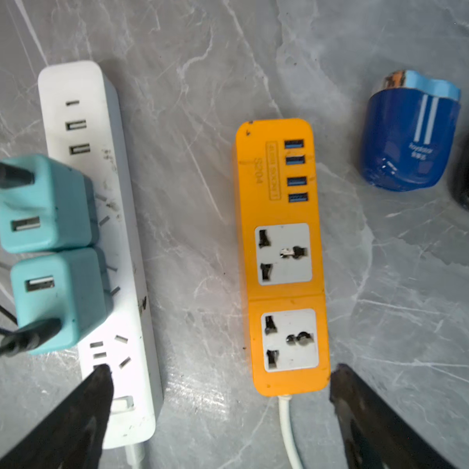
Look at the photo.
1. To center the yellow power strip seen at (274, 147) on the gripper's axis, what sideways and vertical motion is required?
3.0cm to the right, then 5.7cm up.
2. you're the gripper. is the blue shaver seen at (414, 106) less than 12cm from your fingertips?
No.
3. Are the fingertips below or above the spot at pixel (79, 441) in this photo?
Above.
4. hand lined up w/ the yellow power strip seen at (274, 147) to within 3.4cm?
No.
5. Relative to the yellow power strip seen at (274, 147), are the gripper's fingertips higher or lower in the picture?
Lower.
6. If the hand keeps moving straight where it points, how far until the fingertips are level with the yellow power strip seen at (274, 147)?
10.5cm.
